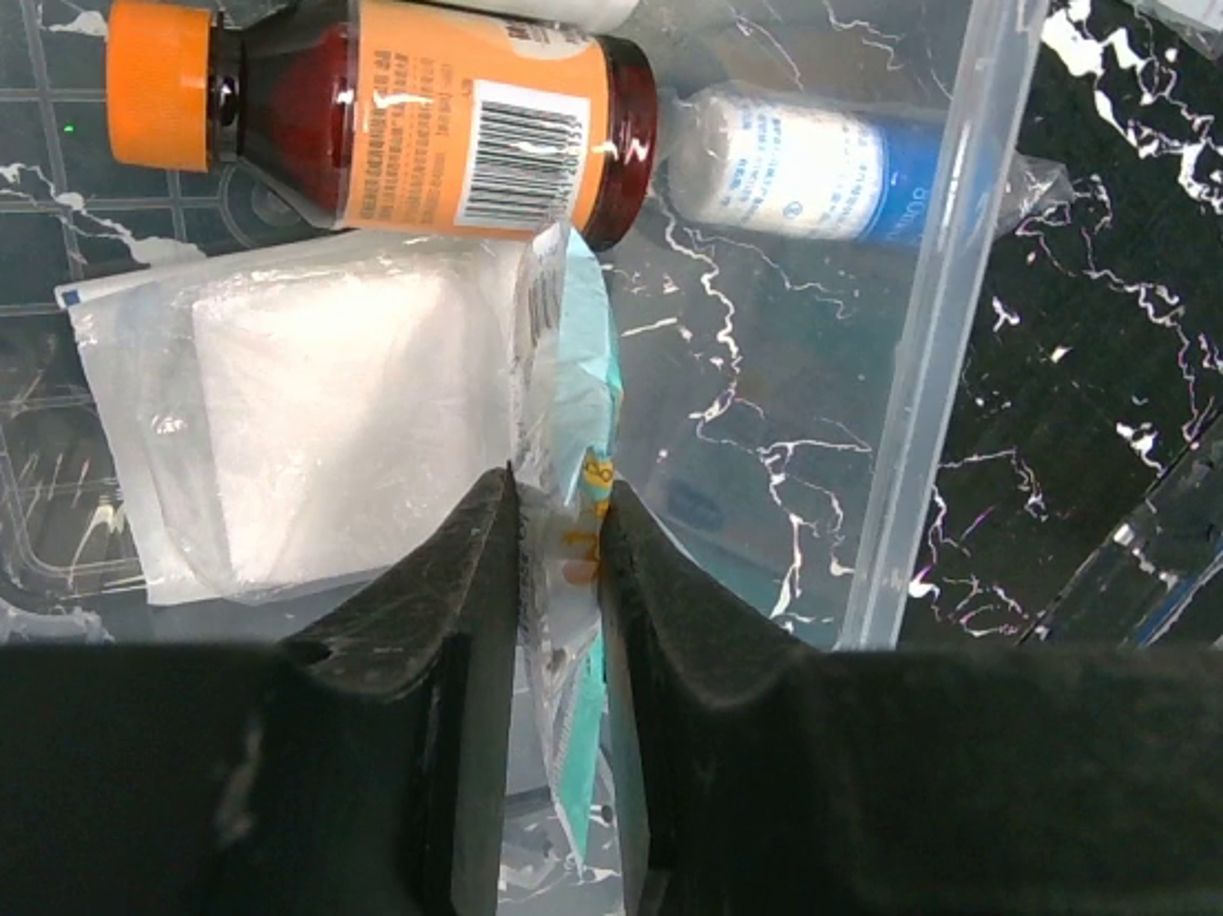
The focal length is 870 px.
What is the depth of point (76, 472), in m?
0.203
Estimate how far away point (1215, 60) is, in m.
0.271
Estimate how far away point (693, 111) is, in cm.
19.7
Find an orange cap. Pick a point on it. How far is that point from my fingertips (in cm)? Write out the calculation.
Where the fingertips would meet: pixel (559, 501), depth ≈ 14.9 cm
Orange cap: pixel (155, 63), depth ≈ 14.4 cm
Ahead = object depth - fingertip depth = 14.4 - 14.9 = -0.5 cm
Right of the fingertips ≈ -6.8 cm
Down from the fingertips ≈ -7.4 cm
Straight-line distance = √(ahead² + right² + down²) = √((-0.5)² + (-6.8)² + (-7.4)²) = 10.1 cm
